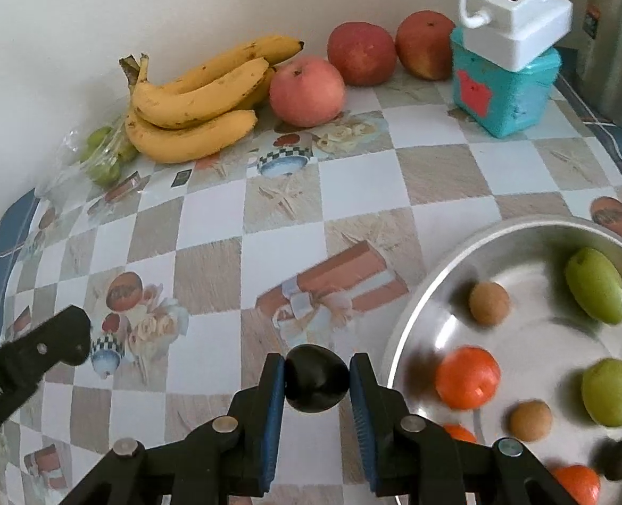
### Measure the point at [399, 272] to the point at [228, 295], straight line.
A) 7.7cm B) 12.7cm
B) 12.7cm

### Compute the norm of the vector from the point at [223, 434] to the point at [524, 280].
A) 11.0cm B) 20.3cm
B) 20.3cm

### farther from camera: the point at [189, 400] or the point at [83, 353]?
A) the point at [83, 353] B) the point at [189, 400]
B) the point at [189, 400]

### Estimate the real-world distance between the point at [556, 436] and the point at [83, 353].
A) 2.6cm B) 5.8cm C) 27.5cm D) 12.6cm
C) 27.5cm

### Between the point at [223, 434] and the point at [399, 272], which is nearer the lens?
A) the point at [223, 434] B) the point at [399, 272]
A) the point at [223, 434]

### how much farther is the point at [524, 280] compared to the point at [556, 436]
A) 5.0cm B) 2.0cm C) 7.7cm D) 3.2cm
A) 5.0cm

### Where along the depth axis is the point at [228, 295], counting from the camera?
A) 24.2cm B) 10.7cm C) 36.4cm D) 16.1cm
A) 24.2cm

